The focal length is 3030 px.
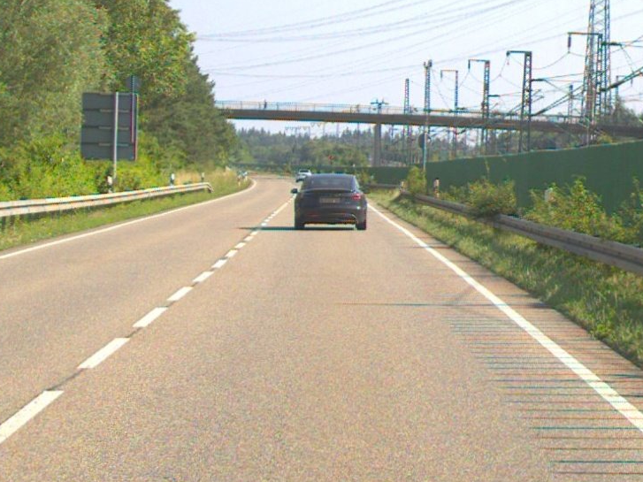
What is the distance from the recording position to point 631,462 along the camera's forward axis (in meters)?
15.7

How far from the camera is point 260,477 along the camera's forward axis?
1481cm

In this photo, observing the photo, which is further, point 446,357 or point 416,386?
point 446,357

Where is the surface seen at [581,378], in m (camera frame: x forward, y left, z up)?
(22.32, -1.92, -1.00)

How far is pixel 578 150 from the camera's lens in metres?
51.2

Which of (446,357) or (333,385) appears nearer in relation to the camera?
(333,385)

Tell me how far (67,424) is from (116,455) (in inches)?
76.8

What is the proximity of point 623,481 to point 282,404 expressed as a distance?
507 cm

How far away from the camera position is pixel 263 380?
21.4m

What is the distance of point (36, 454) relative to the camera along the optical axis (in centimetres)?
1582

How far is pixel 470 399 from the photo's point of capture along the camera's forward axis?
1990cm

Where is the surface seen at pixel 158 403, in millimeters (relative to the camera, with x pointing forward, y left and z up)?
(19436, 1043, -1035)

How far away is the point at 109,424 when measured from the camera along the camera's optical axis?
698 inches

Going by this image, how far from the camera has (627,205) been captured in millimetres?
41618

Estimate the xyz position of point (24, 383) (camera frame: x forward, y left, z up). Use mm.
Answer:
(21064, 2059, -983)

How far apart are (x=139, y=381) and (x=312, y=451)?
17.0ft

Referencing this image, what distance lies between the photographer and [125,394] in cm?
2016

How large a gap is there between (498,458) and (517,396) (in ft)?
14.1

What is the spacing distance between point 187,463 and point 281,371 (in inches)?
279

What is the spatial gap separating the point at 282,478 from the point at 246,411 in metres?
4.02
